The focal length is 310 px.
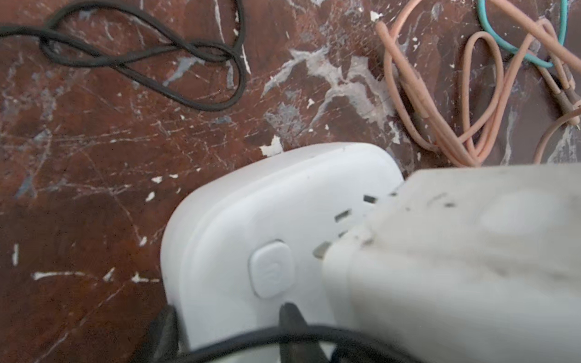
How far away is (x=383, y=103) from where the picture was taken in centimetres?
17.2

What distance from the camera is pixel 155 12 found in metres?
0.100

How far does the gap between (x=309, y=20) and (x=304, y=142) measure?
5.2 centimetres

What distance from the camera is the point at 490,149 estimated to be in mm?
214

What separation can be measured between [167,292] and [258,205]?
38mm

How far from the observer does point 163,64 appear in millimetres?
103

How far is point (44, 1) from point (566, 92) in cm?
35.2

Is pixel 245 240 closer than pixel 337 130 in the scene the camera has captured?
Yes

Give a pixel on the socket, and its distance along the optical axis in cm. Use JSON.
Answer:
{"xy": [219, 235], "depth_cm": 9.0}

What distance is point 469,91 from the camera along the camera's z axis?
0.712ft

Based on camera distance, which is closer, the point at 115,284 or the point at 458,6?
the point at 115,284

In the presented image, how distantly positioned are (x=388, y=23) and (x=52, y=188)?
0.172 metres

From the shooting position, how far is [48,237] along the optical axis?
0.087m

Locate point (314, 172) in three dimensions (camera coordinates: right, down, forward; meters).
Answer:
(0.007, -0.003, 0.109)

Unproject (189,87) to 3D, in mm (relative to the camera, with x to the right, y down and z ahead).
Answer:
(-38, -33, 110)

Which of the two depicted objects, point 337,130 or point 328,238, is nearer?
point 328,238

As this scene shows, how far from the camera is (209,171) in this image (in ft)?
0.385

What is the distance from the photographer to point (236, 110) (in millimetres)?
122
